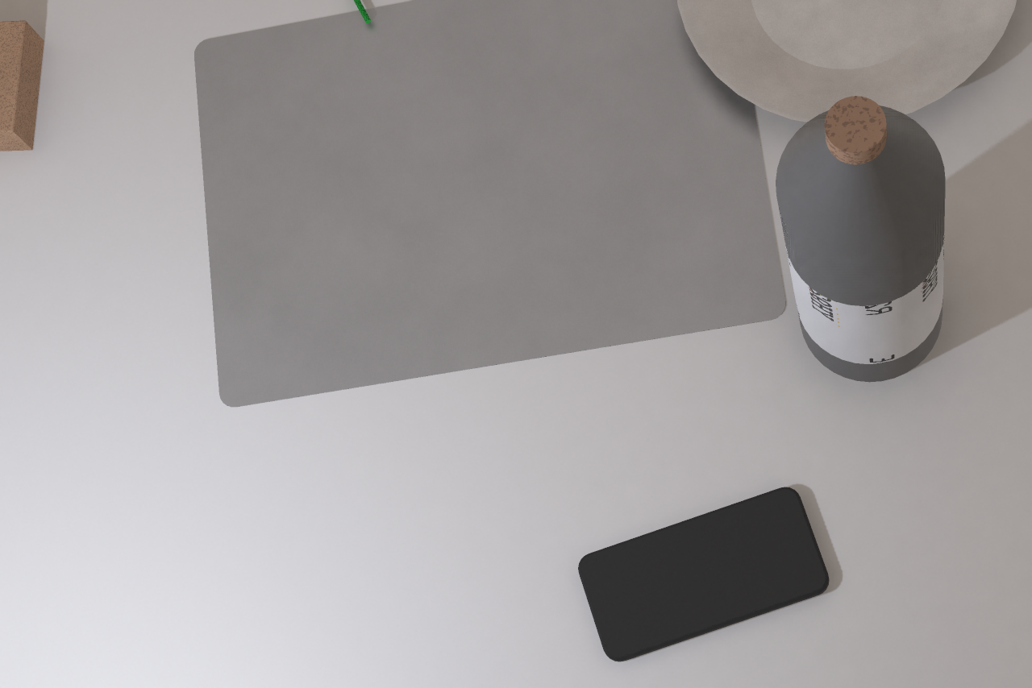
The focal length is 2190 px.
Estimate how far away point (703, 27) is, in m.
1.418
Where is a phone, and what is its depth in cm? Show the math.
Location: (703, 574)
Opposite edges: (591, 612), (813, 536)
Size in the image = √((813 − 591)² + (612 − 536)²) = 235 px
True size ≈ 14.2 cm
Distance = focal length × true size ÷ size in the image = 2190 × 14.2 ÷ 235 = 132.3 cm
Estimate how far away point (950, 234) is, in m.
1.370
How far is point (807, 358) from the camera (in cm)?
136.3
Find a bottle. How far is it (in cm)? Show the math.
Location: (864, 238)
Opposite edges: (784, 238), (943, 238)
Size in the image = 943 − 784 = 159 px
True size ≈ 8.6 cm
Distance = focal length × true size ÷ size in the image = 2190 × 8.6 ÷ 159 = 118.5 cm
